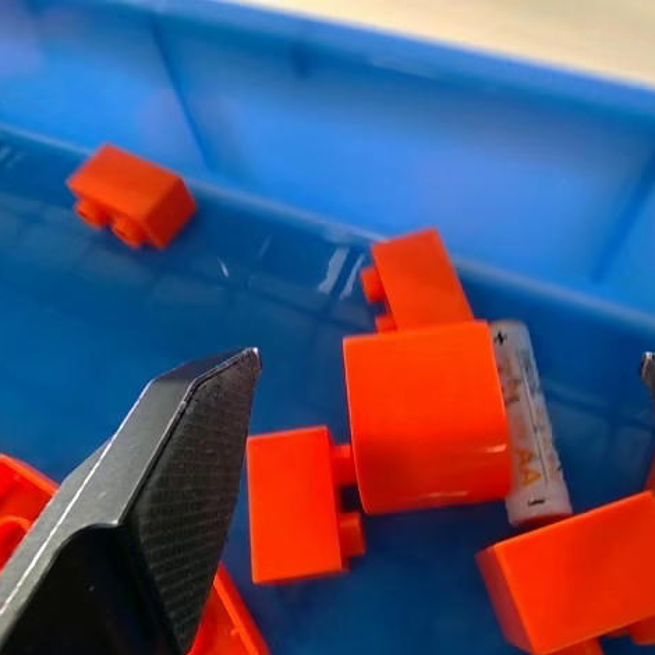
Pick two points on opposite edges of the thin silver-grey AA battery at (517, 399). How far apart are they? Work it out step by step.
Real size: about 5.0 cm
Edges: (502, 321), (541, 519)
Size in the image = sqrt((541 - 502)^2 + (519 - 321)^2) = 202 px
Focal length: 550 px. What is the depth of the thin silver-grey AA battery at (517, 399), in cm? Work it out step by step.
Distance from the camera = focal length * real size / size in the image = 550 * 5.0 / 202 = 13.6 cm
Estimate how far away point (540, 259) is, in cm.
15.1
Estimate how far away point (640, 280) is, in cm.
14.3
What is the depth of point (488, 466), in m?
0.115
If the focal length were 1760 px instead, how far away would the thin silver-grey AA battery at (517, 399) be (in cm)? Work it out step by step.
Distance from the camera = focal length * real size / size in the image = 1760 * 5.0 / 202 = 43.6 cm
